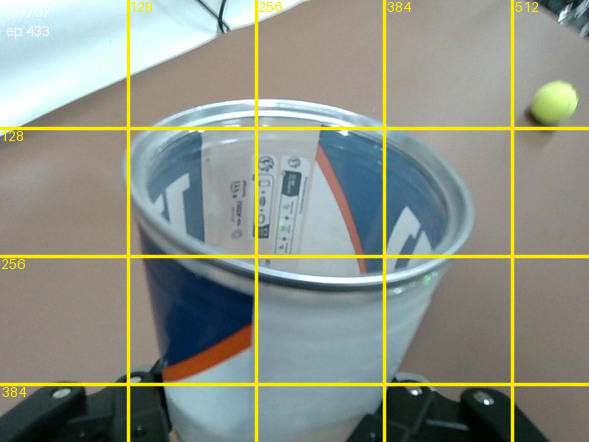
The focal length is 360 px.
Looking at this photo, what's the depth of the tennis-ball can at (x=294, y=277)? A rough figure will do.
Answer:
7 centimetres.
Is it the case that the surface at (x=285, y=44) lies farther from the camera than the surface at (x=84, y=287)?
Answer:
Yes.
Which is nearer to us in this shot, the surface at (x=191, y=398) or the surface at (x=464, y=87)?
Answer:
The surface at (x=191, y=398).
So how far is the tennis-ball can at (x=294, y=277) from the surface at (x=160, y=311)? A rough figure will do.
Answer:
4 centimetres.
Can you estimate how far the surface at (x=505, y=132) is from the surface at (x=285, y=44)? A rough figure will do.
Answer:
41 centimetres.
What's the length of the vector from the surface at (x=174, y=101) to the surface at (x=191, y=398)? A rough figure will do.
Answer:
48 centimetres.
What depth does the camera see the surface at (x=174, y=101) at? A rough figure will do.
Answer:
50 centimetres.
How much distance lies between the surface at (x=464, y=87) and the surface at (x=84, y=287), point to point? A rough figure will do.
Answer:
68 centimetres.
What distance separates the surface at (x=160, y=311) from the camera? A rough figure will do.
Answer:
9 centimetres.
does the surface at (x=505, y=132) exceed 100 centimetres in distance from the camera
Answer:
No.
